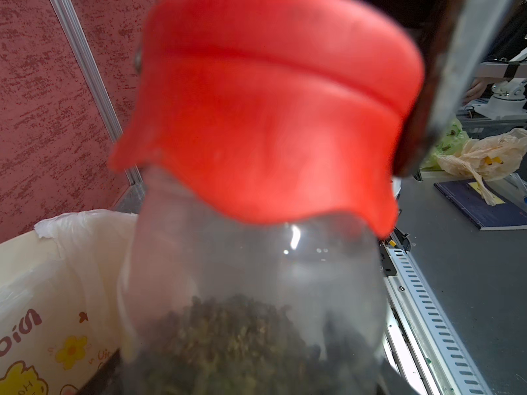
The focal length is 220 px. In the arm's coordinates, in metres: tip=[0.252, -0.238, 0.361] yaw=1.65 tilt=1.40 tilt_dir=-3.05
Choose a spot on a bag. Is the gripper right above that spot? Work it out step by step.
Bag: pixel (83, 256)
Going straight down, the gripper lands: below the picture
Gap right in the picture ≈ -0.192 m
Gap up in the picture ≈ 0.120 m
Picture right, in the arm's axes = (cos(yaw), sin(yaw)) = (cos(1.65), sin(1.65)) = (-0.079, 0.997)
Picture up, in the arm's axes = (-sin(yaw), cos(yaw)) = (-0.997, -0.079)
Move = gap right × picture right + gap up × picture up = -0.192 × (-0.079, 0.997) + 0.120 × (-0.997, -0.079) = (-0.104, -0.201) m
New position = tip + move = (0.252, -0.238) + (-0.104, -0.201) = (0.148, -0.439) m
Length of the move = √((-0.104)² + (-0.201)²) = 0.226 m
Lined up (within 0.02 m)? 0.226 ≥ 0.02, so no
